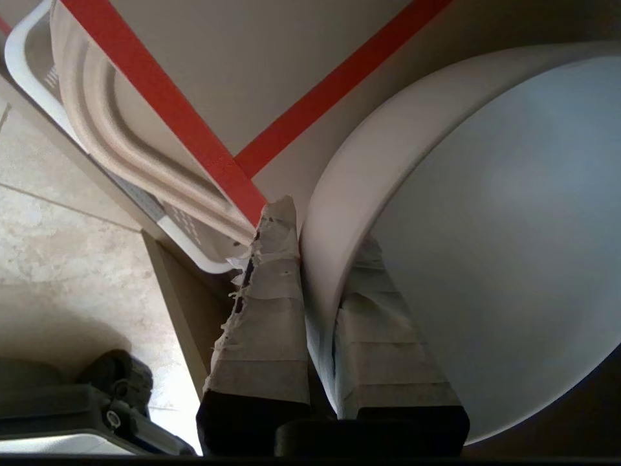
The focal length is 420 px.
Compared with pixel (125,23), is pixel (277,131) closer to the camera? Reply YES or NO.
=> NO
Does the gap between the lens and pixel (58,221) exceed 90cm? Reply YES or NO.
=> NO
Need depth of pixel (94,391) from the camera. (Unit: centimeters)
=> Its depth is about 51.4cm.
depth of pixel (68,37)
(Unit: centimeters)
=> Around 18.7cm.
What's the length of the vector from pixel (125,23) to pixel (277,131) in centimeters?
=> Best guess: 5.5cm.
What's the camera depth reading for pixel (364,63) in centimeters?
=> I'd estimate 14.3cm.
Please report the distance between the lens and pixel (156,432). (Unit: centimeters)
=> Around 56.5cm.
